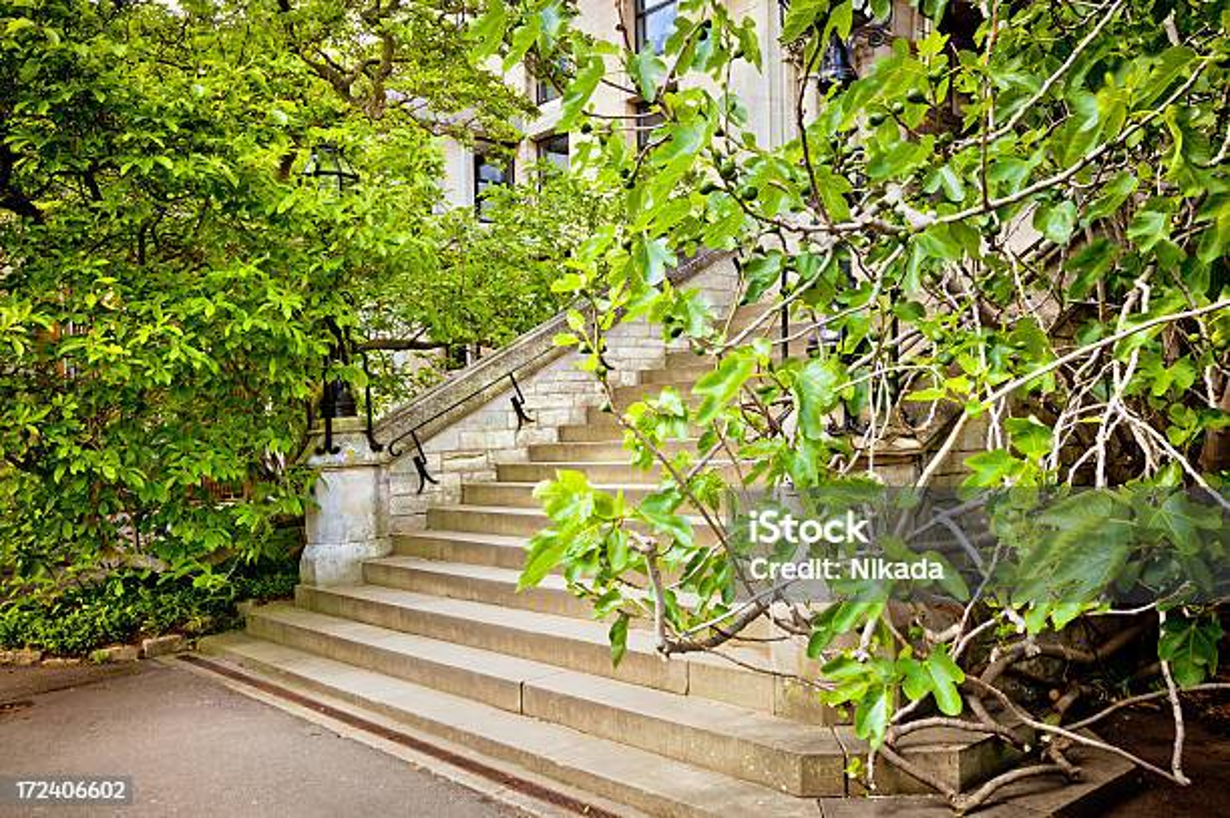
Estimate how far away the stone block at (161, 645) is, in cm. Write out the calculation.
Edges: (140, 650), (187, 641)
True size ≈ 38.5 cm
Apparent size = √((187 - 140)² + (650 - 641)²) = 48 px
Focal length ≈ 890 px
Depth = focal length · true size / apparent size = 890 · 38.5 / 48 = 713.9 cm
